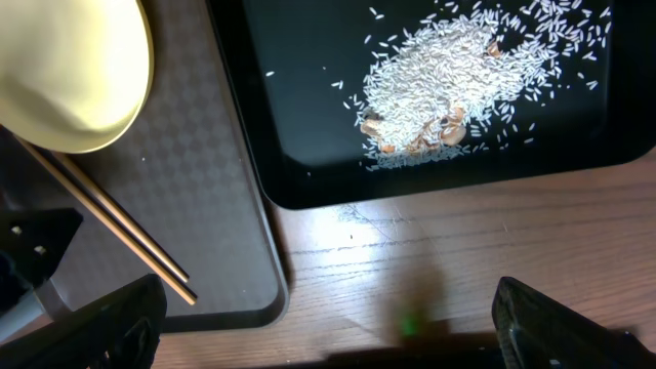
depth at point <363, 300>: 0.335 meters
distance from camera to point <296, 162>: 0.290 meters
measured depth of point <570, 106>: 0.244 meters
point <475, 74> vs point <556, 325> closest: Point <556, 325>
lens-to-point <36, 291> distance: 0.376 meters
